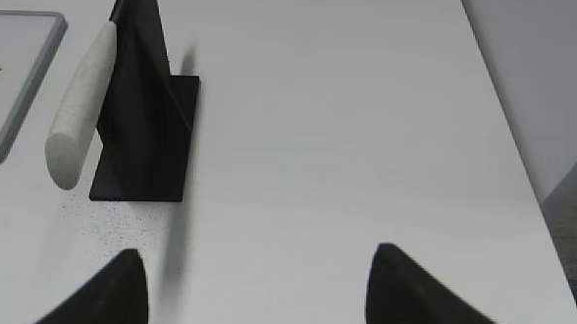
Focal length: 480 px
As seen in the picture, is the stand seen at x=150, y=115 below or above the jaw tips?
above
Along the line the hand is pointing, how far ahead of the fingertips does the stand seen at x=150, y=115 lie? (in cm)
about 29.7cm
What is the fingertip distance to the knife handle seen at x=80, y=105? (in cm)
about 19.3cm
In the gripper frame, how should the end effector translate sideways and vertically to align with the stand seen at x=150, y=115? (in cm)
left 8.7cm, then down 4.1cm
